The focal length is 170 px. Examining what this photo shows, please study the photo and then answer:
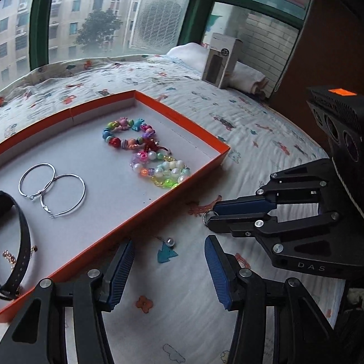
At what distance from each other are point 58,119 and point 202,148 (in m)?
0.208

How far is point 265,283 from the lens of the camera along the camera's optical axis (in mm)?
72

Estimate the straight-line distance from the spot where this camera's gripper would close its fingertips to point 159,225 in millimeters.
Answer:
24

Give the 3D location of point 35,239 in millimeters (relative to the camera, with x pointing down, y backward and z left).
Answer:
(48, -104, 129)

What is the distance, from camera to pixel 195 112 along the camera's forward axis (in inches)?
12.32

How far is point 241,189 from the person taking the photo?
20.6 cm

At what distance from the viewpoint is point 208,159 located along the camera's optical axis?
0.227 m

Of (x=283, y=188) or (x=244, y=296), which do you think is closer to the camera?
(x=244, y=296)

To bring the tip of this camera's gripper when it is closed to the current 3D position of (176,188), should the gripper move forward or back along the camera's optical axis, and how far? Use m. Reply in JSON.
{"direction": "forward", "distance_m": 0.019}

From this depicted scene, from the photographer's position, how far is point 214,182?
202 mm

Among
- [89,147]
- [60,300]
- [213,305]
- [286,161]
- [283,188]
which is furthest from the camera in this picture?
[286,161]

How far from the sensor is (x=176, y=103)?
12.65 inches

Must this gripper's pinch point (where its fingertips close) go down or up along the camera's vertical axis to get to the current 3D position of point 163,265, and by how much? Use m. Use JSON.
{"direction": "down", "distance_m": 0.023}

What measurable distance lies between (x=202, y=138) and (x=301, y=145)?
333 millimetres

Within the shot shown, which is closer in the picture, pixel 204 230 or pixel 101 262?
pixel 101 262

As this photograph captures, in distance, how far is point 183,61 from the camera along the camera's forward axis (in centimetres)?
54.7

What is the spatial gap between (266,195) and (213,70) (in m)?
0.466

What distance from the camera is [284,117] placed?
1.599ft

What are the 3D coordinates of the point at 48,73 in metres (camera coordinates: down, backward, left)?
(-0.299, -0.280, 0.338)

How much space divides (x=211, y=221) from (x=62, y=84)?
43.7cm

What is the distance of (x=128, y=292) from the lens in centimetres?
10.5

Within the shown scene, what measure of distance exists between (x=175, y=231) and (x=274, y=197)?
0.313 feet

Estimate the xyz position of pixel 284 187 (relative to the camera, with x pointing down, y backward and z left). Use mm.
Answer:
(3, -138, -94)

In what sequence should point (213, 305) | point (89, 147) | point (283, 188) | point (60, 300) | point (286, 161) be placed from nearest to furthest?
point (60, 300), point (213, 305), point (283, 188), point (89, 147), point (286, 161)

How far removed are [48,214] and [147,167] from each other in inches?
4.49

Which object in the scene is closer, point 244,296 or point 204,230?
point 244,296

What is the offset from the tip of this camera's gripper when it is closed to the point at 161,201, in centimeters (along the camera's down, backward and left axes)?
(-2.9, -1.1, 0.7)
